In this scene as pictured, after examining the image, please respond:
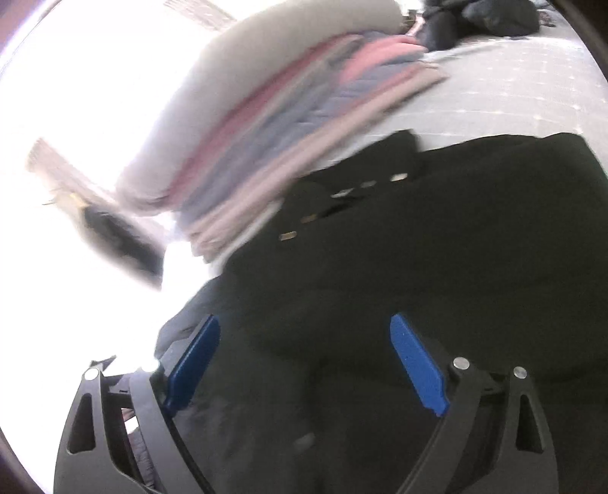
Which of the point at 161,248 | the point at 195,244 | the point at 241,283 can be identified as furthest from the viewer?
the point at 161,248

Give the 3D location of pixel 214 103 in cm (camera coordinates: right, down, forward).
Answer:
(-21.9, -36.2, 44.5)

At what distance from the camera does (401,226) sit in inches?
8.30

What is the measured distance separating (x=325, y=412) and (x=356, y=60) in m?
0.638

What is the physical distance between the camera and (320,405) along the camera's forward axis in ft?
0.554

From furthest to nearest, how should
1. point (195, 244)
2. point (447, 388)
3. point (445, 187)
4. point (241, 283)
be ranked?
point (195, 244) → point (241, 283) → point (445, 187) → point (447, 388)

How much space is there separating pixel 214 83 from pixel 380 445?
2.157ft

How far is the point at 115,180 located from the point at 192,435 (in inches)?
25.06

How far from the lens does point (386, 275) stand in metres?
0.208

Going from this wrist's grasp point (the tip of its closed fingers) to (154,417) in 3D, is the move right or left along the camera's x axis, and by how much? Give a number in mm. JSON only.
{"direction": "left", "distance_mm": 45}

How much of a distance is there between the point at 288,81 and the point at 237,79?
0.122 m

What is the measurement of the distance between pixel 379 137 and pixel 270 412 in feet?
1.483

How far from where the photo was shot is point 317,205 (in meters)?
0.336

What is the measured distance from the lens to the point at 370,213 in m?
0.242

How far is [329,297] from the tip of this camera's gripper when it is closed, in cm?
10.9

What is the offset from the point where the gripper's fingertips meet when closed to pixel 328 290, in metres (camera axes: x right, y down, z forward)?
(0.022, 0.001, 0.112)

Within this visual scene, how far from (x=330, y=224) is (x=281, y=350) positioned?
0.521 feet

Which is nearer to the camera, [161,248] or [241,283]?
[241,283]

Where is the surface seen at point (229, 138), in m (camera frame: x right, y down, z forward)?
(-0.193, -0.292, 0.516)

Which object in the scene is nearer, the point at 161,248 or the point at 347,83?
the point at 347,83

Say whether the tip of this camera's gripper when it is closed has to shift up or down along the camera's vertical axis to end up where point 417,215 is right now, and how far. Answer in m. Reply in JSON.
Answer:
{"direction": "up", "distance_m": 0.074}

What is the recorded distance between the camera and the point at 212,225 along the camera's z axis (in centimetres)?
62.4

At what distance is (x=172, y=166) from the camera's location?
1.738 ft

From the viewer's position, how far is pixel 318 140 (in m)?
0.493

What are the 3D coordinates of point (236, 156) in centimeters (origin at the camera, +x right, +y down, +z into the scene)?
(-18.1, -25.4, 55.3)

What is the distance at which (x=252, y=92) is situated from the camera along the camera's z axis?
458 millimetres

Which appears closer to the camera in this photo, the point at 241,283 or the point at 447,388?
the point at 447,388
